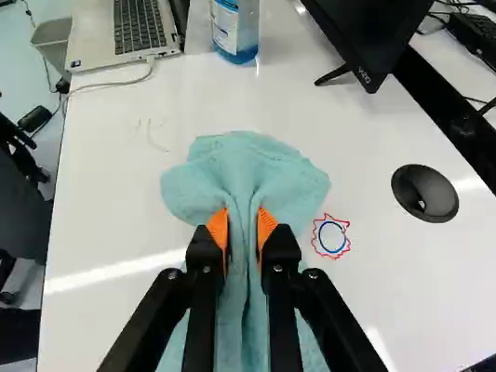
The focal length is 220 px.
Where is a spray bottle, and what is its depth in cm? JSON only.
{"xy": [234, 13], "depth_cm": 35.7}
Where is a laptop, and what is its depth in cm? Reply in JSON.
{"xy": [124, 24], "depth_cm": 48.4}
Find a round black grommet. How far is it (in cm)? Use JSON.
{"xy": [424, 193], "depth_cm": 30.6}
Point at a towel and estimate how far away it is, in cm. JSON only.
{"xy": [249, 157], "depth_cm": 20.3}
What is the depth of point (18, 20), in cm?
194.6
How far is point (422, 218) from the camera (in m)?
0.290
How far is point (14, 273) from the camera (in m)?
0.969
